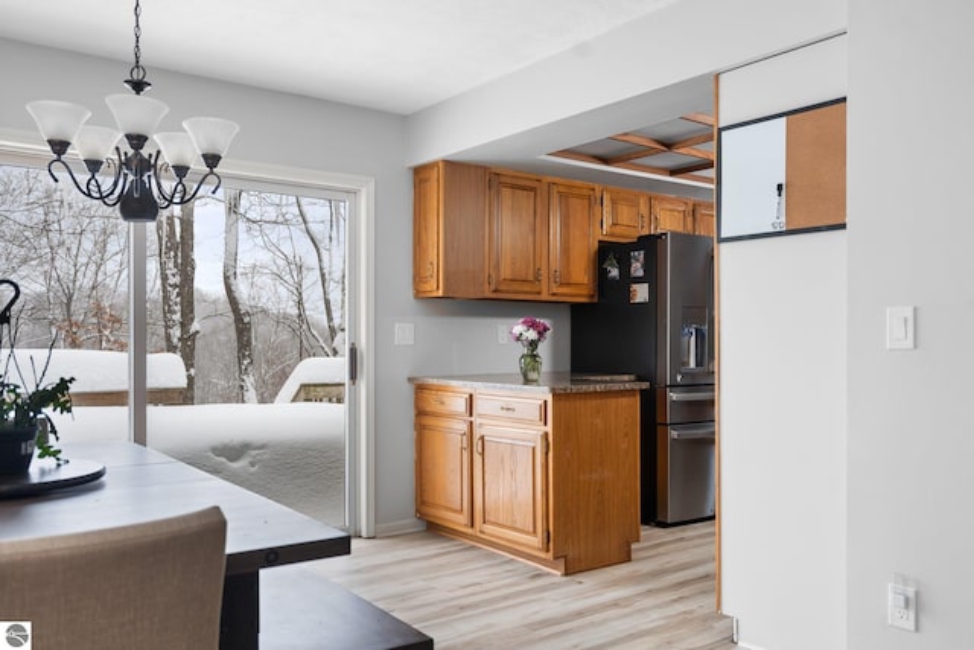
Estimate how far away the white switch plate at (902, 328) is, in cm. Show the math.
Endpoints: (900, 306), (900, 350)
Physical size ≈ 12.6 cm
Size in the image = 350 - 306 = 44 px
Focal length ≈ 780 px
Depth = focal length * physical size / size in the image = 780 * 12.6 / 44 = 223.4 cm
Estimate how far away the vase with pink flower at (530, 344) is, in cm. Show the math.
Endpoints: (538, 317), (525, 383)
Physical size ≈ 36.5 cm
Size in the image = sqrt((538 - 525)^2 + (383 - 317)^2) = 67 px
Depth = focal length * physical size / size in the image = 780 * 36.5 / 67 = 424.9 cm
